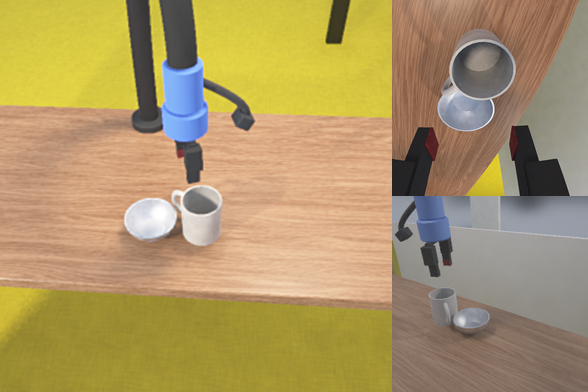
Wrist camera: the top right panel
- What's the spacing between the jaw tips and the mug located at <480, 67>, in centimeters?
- 16.5 cm
